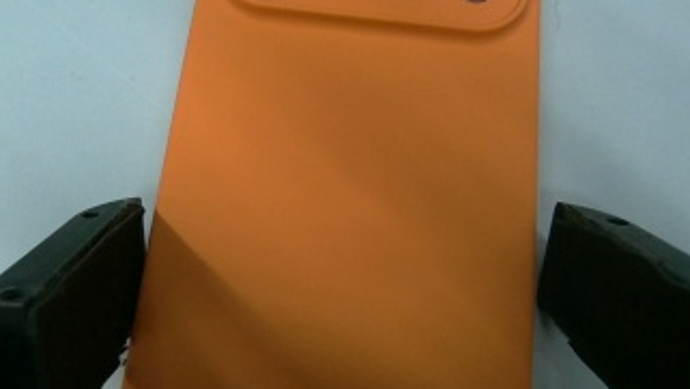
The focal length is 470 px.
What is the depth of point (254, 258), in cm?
8.2
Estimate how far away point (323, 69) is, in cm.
8.7
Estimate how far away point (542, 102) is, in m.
0.105
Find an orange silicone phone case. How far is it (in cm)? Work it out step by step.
Position in the image: (332, 323)
Edges: (162, 183), (534, 190)
Size in the image = √((534 - 162)² + (190 - 183)²) = 372 px
True size ≈ 6.7 cm
Depth = focal length · true size / size in the image = 470 · 6.7 / 372 = 8.5 cm
